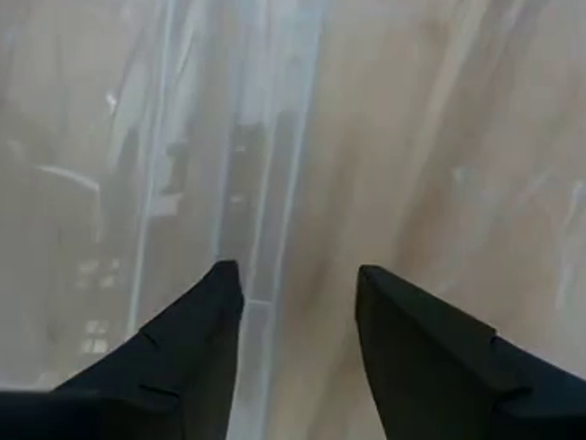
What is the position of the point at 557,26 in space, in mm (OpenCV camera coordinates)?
(51, -38, 107)

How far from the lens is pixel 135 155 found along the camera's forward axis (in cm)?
10.5

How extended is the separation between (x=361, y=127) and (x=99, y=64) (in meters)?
0.054

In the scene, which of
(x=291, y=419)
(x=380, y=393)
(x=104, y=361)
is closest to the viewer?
(x=104, y=361)

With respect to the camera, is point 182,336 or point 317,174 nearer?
point 182,336

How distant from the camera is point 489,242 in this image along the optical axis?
0.369 feet

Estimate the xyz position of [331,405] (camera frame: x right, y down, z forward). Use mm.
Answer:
(8, 40, 115)

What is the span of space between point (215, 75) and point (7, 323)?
2.73 inches

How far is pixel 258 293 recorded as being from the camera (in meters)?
0.111

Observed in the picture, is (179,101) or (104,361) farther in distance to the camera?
(179,101)

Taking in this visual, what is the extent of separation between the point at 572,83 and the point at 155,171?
85 mm

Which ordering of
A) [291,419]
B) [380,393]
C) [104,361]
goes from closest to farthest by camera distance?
[104,361] → [380,393] → [291,419]

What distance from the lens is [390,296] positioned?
8.9 cm

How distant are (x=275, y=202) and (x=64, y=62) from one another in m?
0.052

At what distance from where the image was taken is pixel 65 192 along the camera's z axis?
0.344 ft

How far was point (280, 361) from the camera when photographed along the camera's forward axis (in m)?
0.113

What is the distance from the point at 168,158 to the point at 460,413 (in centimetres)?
7.0

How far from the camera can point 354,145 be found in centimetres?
10.8

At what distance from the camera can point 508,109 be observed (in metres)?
0.109

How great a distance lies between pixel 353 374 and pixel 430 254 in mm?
30

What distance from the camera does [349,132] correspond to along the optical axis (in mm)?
107

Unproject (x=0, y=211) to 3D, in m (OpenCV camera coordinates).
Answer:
(-0.062, -0.002, 0.104)
